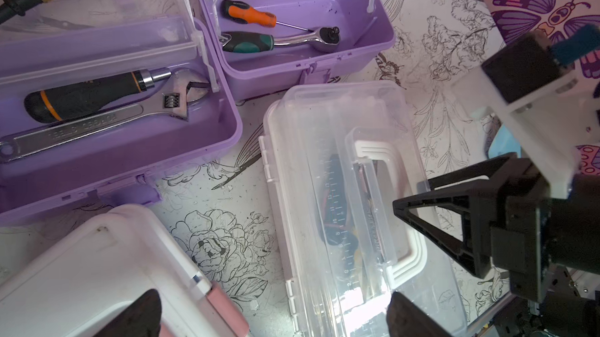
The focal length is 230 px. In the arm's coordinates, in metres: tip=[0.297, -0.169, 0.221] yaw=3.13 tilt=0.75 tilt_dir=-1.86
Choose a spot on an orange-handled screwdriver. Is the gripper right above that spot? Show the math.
Orange-handled screwdriver: pixel (249, 11)
Where the gripper would land: (236, 257)
Gap right in the picture ≈ 0.002 m
Gap up in the picture ≈ 0.329 m
Picture right, in the arm's axes = (cos(yaw), sin(yaw)) = (cos(3.13), sin(3.13)) = (-1.000, 0.012)
Picture up, in the arm's axes = (-sin(yaw), cos(yaw)) = (-0.012, -1.000)
Move = gap right × picture right + gap up × picture up = 0.002 × (-1.000, 0.012) + 0.329 × (-0.012, -1.000) = (-0.006, -0.329) m
Target = tip + move = (0.297, -0.169) + (-0.006, -0.329) = (0.291, -0.498) m
Length of the move = √((-0.006)² + (-0.329)²) = 0.329 m
Lined up (within 0.02 m)? 0.329 ≥ 0.02, so no
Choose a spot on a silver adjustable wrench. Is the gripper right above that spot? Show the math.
Silver adjustable wrench: pixel (94, 127)
Where the gripper would land: (236, 257)
Gap right in the picture ≈ -0.178 m
Gap up in the picture ≈ 0.146 m
Picture right, in the arm's axes = (cos(yaw), sin(yaw)) = (cos(3.13), sin(3.13)) = (-1.000, 0.012)
Picture up, in the arm's axes = (-sin(yaw), cos(yaw)) = (-0.012, -1.000)
Move = gap right × picture right + gap up × picture up = -0.178 × (-1.000, 0.012) + 0.146 × (-0.012, -1.000) = (0.176, -0.148) m
Target = tip + move = (0.297, -0.169) + (0.176, -0.148) = (0.473, -0.317) m
Length of the move = √(0.176² + (-0.148)²) = 0.230 m
Lined up (within 0.02 m)? 0.230 ≥ 0.02, so no
